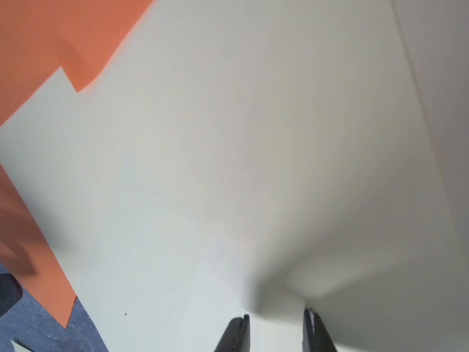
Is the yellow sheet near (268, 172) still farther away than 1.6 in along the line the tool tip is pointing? no
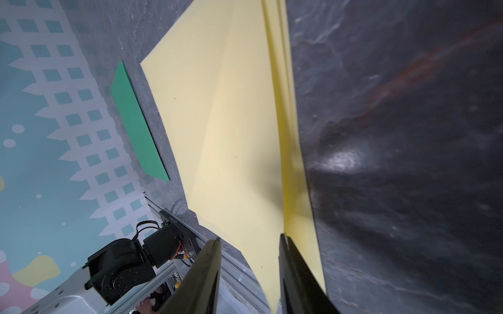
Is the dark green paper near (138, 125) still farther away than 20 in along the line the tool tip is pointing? no
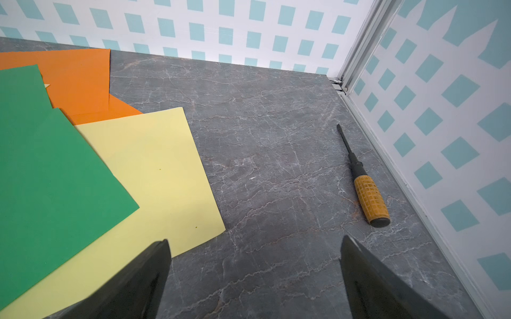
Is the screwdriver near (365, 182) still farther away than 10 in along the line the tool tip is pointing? no
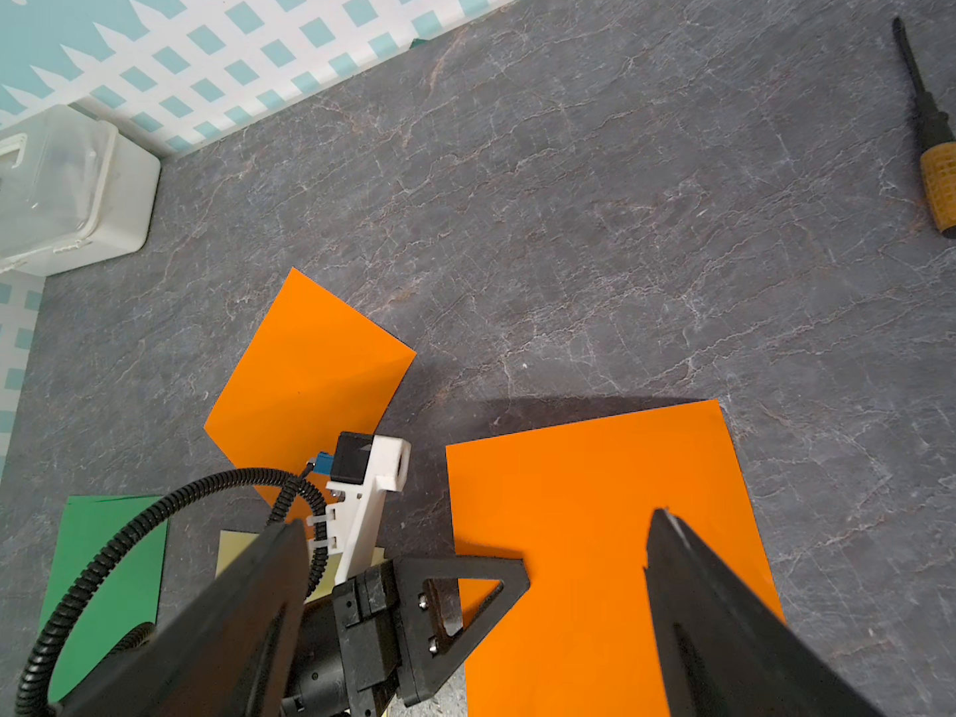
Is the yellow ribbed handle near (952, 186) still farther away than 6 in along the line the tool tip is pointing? yes
